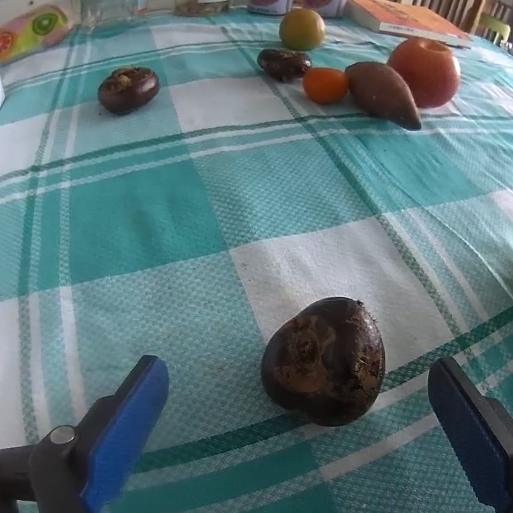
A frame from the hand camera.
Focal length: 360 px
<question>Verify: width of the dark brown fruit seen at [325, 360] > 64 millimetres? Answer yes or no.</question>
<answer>no</answer>
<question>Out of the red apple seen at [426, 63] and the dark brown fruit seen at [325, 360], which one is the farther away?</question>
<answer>Of the red apple seen at [426, 63] and the dark brown fruit seen at [325, 360], the one with the larger depth is the red apple.</answer>
